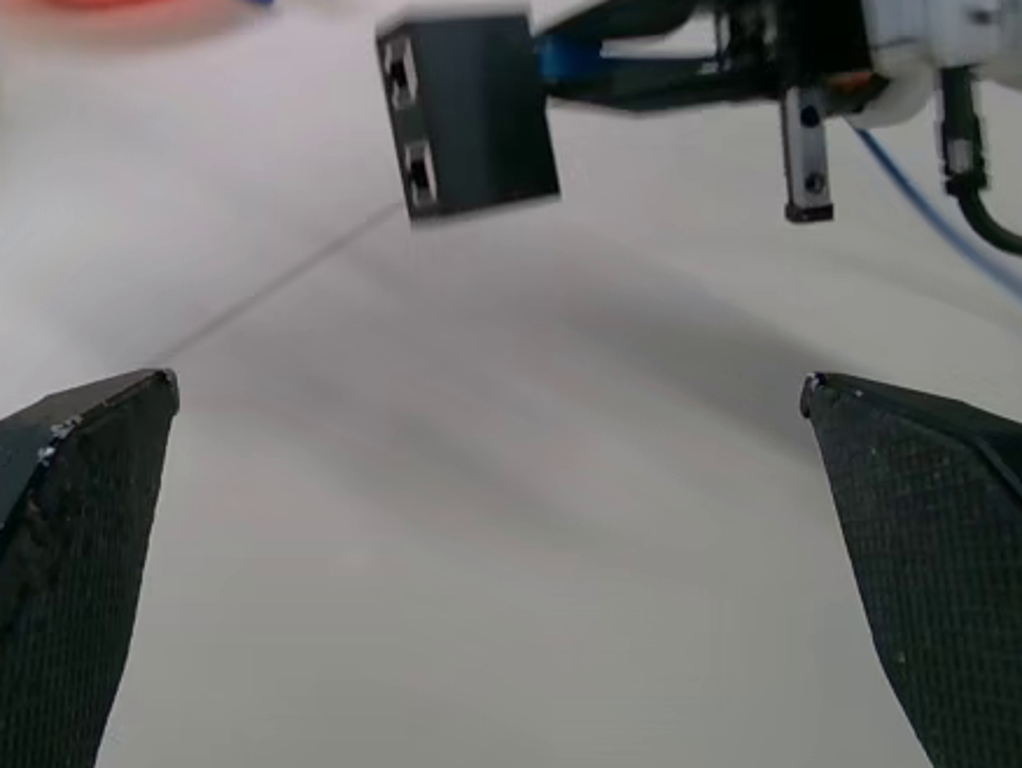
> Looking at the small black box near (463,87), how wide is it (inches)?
1.8 in
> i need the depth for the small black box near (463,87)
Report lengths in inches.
10.3 in
